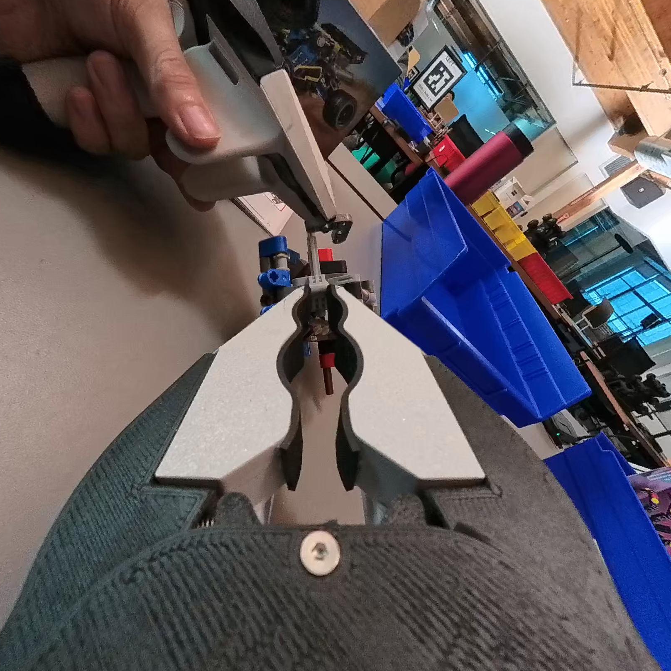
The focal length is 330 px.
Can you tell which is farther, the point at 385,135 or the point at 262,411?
the point at 385,135

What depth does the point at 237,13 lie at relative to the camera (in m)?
0.129

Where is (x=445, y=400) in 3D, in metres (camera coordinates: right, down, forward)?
(0.026, 0.015, 0.082)

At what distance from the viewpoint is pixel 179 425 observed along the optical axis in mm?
73

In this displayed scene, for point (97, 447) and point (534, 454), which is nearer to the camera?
point (534, 454)

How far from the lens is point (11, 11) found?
0.400 feet

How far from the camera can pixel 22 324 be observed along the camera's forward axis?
4.51 inches

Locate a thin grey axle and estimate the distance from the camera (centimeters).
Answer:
(312, 251), 15.4 centimeters

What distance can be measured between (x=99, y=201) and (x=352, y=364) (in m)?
0.162

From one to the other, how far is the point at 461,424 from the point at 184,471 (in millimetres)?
59

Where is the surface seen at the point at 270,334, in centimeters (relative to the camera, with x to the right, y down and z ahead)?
(-2.0, 0.0, 10.1)

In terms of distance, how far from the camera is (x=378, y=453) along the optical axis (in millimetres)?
70

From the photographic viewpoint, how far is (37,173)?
0.146 m

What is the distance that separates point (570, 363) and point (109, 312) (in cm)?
42.9

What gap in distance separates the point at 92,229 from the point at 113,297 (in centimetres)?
3.9

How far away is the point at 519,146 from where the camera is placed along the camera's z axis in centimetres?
50.0

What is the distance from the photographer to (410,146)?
1.524 m

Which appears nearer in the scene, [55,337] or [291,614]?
[291,614]
